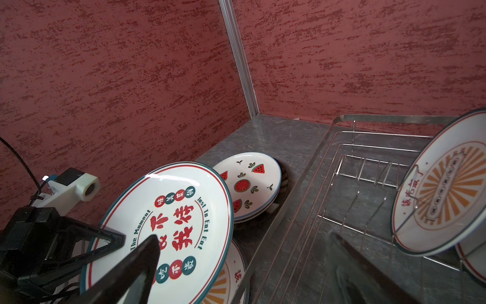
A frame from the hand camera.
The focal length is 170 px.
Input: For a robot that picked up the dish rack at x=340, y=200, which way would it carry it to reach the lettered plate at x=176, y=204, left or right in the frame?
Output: Left.
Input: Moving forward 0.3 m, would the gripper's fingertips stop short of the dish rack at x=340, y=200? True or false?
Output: False.
